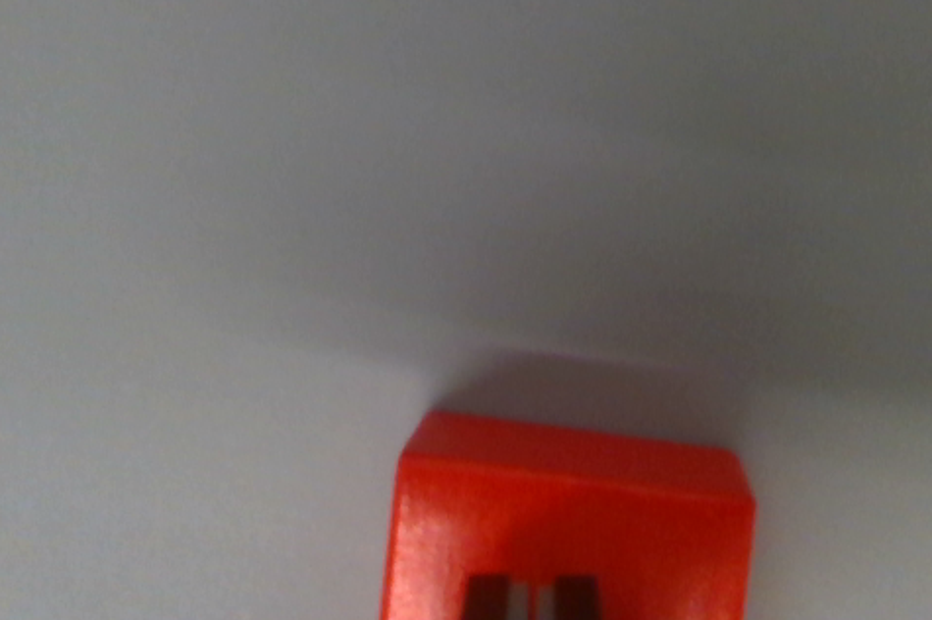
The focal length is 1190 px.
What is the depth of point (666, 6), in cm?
16.0
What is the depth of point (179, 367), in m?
0.169
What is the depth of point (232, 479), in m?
0.170
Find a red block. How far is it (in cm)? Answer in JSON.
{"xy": [568, 511], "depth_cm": 14.6}
